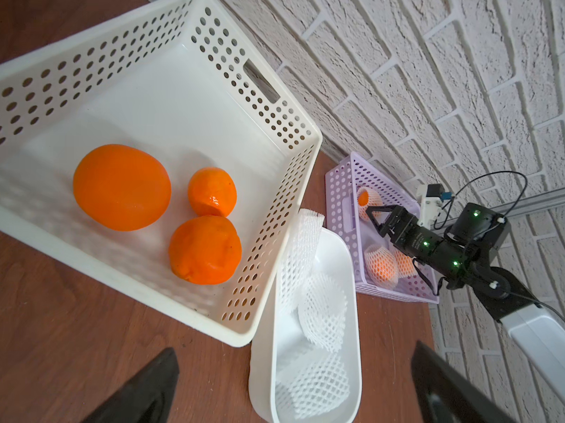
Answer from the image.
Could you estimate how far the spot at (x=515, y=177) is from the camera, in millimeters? 578 millimeters
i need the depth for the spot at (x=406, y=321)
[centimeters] 58.0 centimeters
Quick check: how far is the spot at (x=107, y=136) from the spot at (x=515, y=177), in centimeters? 84.9 centimeters
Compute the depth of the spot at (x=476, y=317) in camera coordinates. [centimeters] 63.6 centimeters
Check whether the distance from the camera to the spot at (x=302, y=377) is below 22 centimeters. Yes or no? no
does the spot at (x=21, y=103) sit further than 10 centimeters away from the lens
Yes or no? yes
